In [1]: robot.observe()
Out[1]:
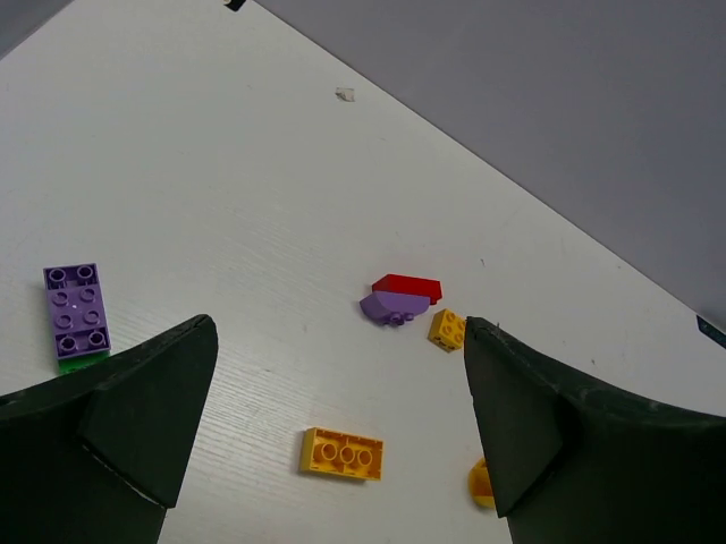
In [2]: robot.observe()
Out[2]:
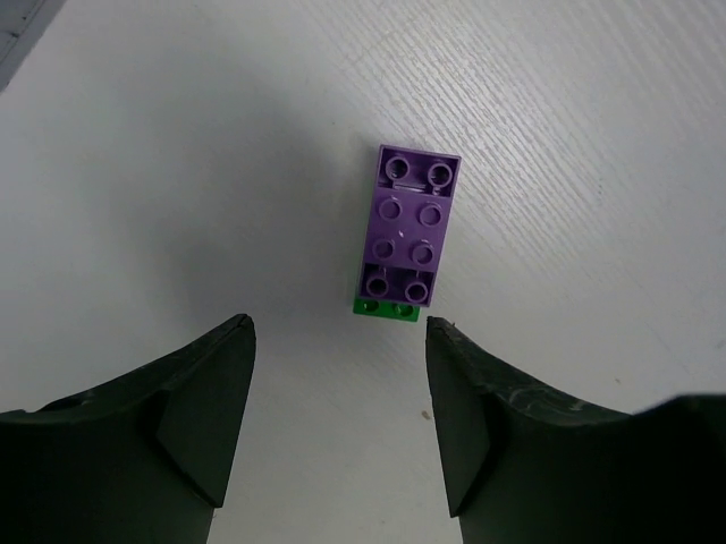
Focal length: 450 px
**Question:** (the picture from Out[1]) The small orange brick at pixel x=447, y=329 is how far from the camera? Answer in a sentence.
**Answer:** I'd say 45.8cm.

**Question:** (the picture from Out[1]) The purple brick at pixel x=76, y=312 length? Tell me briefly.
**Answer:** around 6.2cm

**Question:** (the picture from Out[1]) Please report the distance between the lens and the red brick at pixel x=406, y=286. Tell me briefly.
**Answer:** Roughly 43.5cm.

